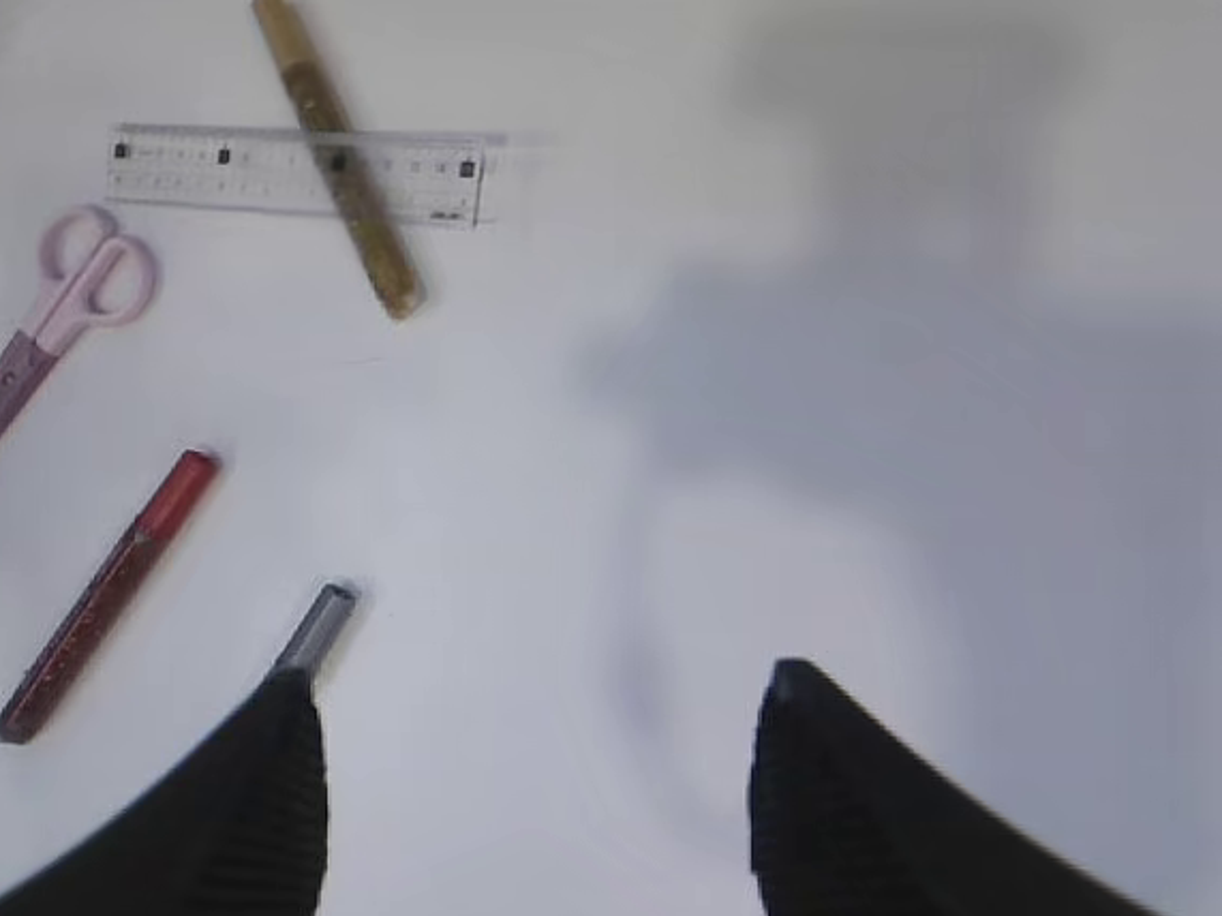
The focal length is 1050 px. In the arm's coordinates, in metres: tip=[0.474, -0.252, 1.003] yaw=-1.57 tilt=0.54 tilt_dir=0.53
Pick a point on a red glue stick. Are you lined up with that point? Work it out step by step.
Red glue stick: pixel (108, 596)
Spot straight below the gripper: (718, 575)
Gap right in the picture ≈ -0.215 m
Gap up in the picture ≈ -0.009 m
Picture right, in the arm's axes = (cos(yaw), sin(yaw)) = (cos(-1.57), sin(-1.57)) = (0.001, -1.000)
Picture up, in the arm's axes = (-sin(yaw), cos(yaw)) = (1.000, 0.001)
Move = gap right · picture right + gap up · picture up = -0.215 · (0.001, -1.000) + (-0.009) · (1.000, 0.001) = (-0.009, 0.215) m
Target = tip + move = (0.474, -0.252) + (-0.009, 0.215) = (0.465, -0.037) m
Distance to move = √((-0.009)² + 0.215²) = 0.215 m
Lined up (within 0.02 m)? 0.215 ≥ 0.02, so no
